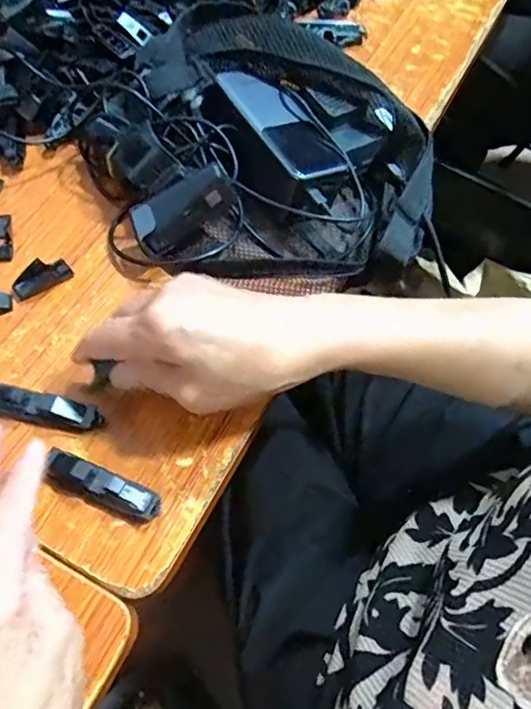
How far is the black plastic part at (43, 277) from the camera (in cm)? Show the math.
Opposite edges: (12, 291), (68, 264)
Actual size ≈ 4.5 cm
Size in the image = √((68 - 12)² + (291 - 264)²) = 62 px
Focal length ≈ 540 px
Depth = focal length × actual size / size in the image = 540 × 4.5 / 62 = 39.2 cm
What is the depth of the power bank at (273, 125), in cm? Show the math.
Opposite edges: (237, 71), (324, 176)
Actual size ≈ 10.4 cm
Size in the image = √((324 - 237)² + (176 - 71)²) = 136 px
Depth = focal length × actual size / size in the image = 540 × 10.4 / 136 = 41.3 cm
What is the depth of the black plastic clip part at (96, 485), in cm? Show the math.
Opposite edges: (46, 462), (158, 513)
Actual size ≈ 7.2 cm
Size in the image = √((158 - 46)² + (513 - 462)²) = 123 px
Depth = focal length × actual size / size in the image = 540 × 7.2 / 123 = 31.6 cm
